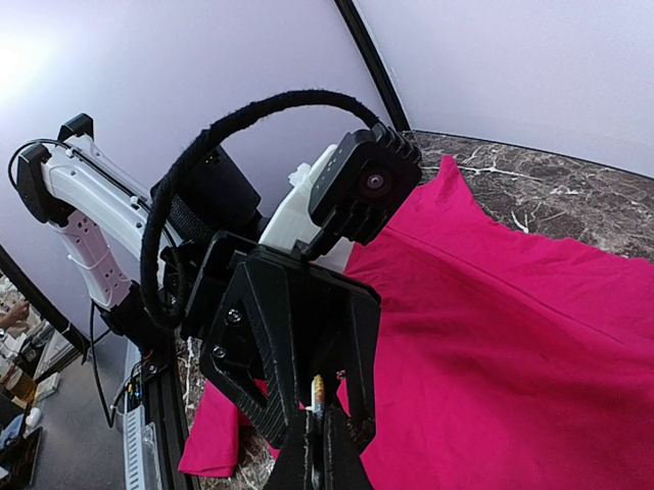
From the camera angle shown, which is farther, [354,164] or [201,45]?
[201,45]

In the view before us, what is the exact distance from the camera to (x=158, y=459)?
1.219ft

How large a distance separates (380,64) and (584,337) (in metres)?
0.780

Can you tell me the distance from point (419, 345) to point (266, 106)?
0.999 ft

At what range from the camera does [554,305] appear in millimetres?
298

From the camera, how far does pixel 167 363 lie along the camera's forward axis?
525 millimetres

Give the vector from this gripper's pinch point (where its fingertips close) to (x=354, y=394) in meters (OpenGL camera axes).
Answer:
(0.014, -0.008, -0.037)

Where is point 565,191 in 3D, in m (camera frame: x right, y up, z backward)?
(0.355, 0.078, -0.411)

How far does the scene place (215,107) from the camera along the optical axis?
2.304 ft

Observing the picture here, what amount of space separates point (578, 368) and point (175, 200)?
1.171 ft

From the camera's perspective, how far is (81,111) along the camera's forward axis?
57.7 centimetres

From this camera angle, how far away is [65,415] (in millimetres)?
544

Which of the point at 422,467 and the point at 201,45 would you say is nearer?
the point at 422,467

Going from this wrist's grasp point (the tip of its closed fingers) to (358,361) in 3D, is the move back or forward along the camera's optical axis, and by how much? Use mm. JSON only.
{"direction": "forward", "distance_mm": 46}

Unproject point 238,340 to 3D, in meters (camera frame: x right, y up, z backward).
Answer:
(-0.037, -0.044, -0.157)

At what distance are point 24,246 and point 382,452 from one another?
32.46 inches

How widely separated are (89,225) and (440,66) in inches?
27.63

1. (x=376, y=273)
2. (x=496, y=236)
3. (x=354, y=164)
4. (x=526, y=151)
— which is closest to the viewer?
(x=354, y=164)

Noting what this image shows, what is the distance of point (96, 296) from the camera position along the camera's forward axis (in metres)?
0.478

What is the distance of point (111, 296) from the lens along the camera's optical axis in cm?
48.4

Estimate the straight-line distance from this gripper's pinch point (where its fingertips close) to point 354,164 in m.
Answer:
0.100

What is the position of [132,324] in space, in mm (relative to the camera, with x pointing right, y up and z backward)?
(-320, -136, -538)

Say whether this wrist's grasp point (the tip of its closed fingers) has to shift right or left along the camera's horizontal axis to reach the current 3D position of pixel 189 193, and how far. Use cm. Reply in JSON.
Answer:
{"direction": "left", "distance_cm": 8.4}

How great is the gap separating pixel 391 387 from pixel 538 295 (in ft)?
0.599

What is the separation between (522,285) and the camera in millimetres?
339

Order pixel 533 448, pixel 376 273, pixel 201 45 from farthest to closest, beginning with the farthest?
1. pixel 201 45
2. pixel 376 273
3. pixel 533 448

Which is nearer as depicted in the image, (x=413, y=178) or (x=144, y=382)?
(x=413, y=178)
